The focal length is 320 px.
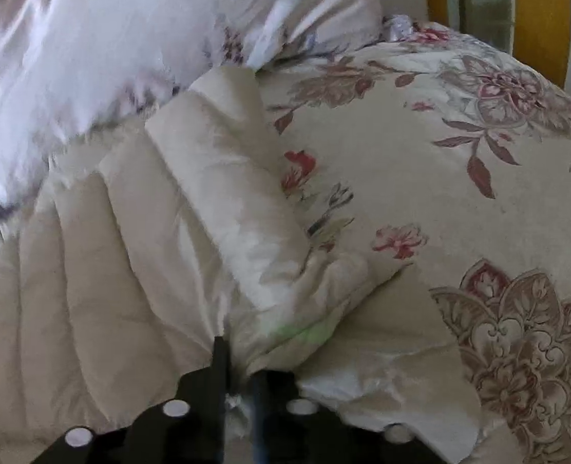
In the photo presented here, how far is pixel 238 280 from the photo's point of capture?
117mm

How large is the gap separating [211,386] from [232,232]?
6.0 cm

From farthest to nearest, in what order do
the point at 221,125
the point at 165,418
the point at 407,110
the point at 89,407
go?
1. the point at 407,110
2. the point at 221,125
3. the point at 89,407
4. the point at 165,418

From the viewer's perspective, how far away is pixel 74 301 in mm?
133

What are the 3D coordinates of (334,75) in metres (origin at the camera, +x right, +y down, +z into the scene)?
(0.055, -0.163, 0.301)

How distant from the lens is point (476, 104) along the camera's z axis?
0.773 ft

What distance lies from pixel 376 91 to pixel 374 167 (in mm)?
111

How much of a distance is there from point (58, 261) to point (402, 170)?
224mm

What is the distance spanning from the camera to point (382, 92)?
26.6 centimetres

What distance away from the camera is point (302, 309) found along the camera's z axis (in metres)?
0.102

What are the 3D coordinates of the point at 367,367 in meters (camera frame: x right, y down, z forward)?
(0.030, 0.046, 0.103)

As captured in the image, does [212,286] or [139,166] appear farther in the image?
[139,166]

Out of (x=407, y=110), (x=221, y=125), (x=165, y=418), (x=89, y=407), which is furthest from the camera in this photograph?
(x=407, y=110)

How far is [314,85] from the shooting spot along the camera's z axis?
29.5 centimetres

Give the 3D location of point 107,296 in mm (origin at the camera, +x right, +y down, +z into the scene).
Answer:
(-85, 30, 133)

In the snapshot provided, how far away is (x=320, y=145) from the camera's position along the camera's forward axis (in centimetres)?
23.1

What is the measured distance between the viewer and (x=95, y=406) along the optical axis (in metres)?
0.102

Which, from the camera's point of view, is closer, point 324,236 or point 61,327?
point 61,327

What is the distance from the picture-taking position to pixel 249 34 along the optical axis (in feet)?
0.864

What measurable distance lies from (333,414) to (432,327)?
61 millimetres

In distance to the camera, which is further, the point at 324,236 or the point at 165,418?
the point at 324,236

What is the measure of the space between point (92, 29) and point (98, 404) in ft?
0.958

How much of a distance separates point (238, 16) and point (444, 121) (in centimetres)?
20.1
